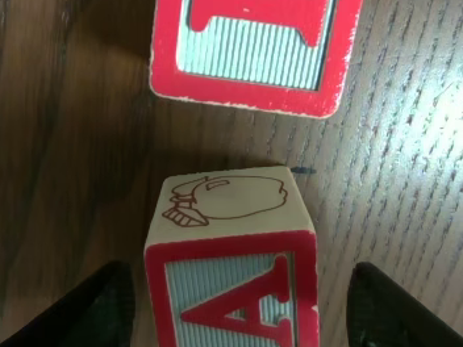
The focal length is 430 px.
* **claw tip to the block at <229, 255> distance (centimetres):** 2.4
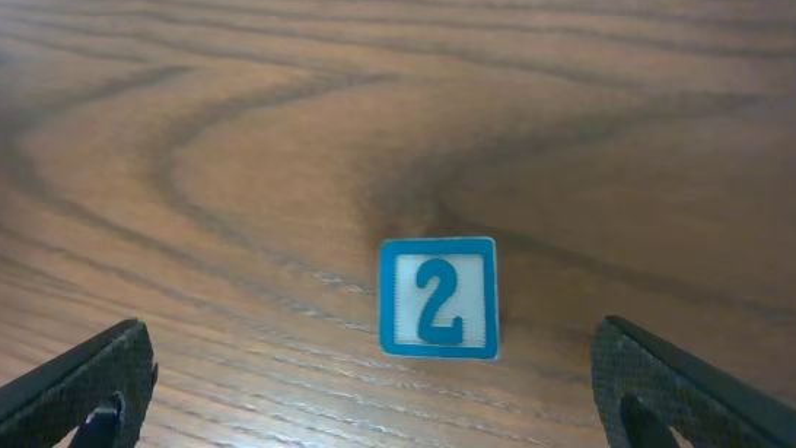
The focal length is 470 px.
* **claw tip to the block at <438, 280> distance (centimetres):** 3.3
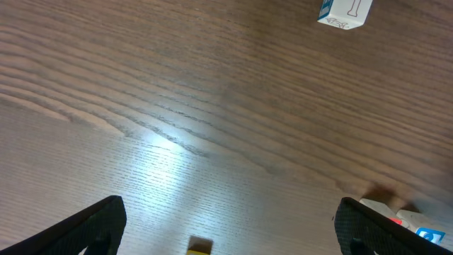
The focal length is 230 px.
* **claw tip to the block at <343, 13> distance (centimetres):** 18.1
